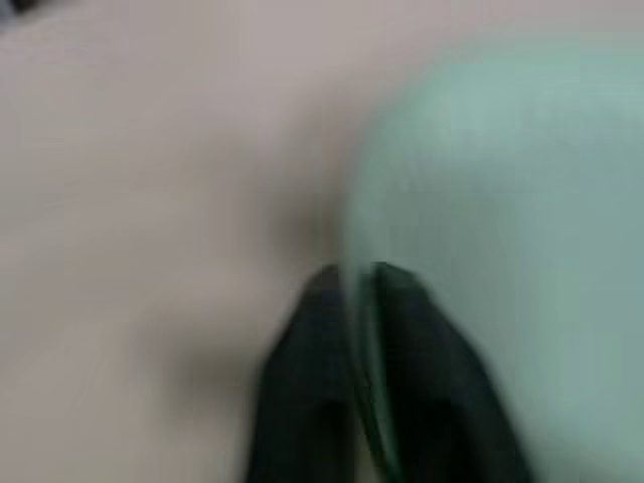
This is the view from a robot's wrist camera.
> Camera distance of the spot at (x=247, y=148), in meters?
0.137m
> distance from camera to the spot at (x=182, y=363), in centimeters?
9.9cm
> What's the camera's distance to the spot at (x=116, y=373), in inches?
3.9in
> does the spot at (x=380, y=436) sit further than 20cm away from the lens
no
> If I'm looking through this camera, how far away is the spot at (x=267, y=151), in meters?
0.136m
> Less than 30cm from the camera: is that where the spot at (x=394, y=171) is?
yes
